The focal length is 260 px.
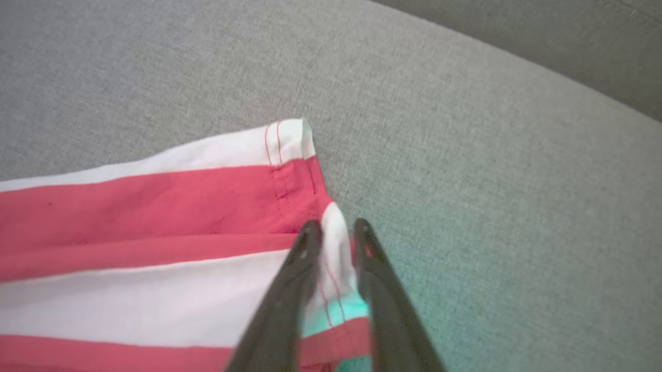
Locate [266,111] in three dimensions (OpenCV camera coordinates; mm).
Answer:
(-34, -50, 133)

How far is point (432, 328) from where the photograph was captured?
0.396 feet

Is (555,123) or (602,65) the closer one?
(555,123)

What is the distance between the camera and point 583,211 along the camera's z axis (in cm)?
12.6

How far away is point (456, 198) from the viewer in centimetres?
12.7

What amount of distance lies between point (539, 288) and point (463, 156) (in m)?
0.075

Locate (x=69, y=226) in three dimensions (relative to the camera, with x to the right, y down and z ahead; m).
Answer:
(-0.116, 0.009, 0.108)

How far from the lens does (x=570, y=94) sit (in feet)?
0.457

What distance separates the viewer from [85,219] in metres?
0.110

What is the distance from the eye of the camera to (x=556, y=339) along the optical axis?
120mm

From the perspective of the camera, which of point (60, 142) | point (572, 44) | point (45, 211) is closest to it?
point (45, 211)

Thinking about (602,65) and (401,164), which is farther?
(602,65)

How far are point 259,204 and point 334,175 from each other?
3.9cm

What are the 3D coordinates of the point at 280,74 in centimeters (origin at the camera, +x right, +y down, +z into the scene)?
(-2.8, -7.2, 13.7)

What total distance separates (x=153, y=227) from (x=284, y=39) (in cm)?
11.9

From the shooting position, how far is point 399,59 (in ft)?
0.459

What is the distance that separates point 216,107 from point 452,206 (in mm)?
132

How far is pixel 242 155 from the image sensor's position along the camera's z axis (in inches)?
4.86

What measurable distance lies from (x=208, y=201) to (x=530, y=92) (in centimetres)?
17.9

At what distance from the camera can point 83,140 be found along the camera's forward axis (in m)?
0.134

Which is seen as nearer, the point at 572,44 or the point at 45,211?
the point at 45,211

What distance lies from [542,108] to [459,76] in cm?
4.9

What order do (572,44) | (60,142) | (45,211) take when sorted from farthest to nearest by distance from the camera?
(572,44) → (60,142) → (45,211)
